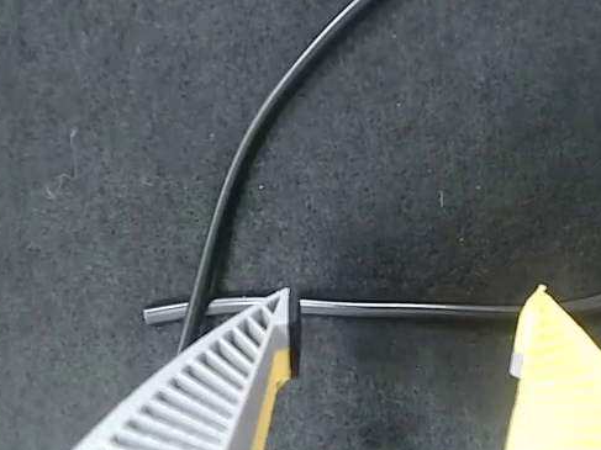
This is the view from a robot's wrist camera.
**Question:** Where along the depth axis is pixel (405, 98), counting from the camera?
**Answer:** 0.142 m

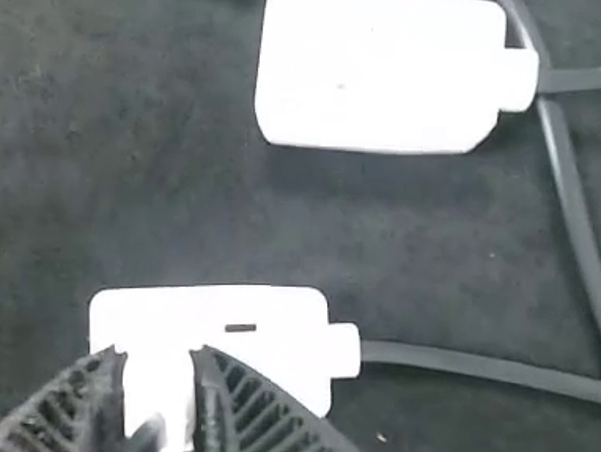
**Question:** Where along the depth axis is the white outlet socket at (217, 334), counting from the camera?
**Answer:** 0.143 m

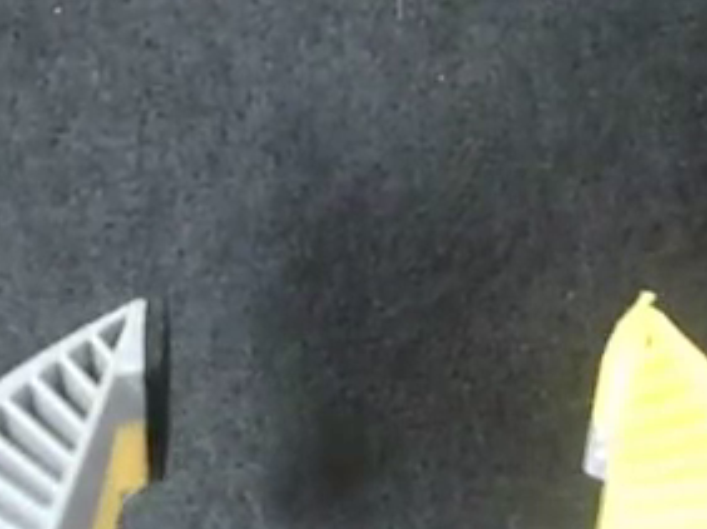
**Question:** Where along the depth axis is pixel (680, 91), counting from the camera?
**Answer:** 0.145 m

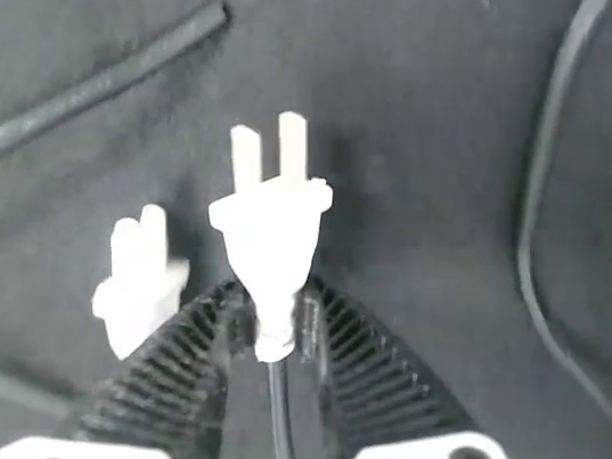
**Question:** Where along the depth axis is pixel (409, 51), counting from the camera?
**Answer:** 0.112 m

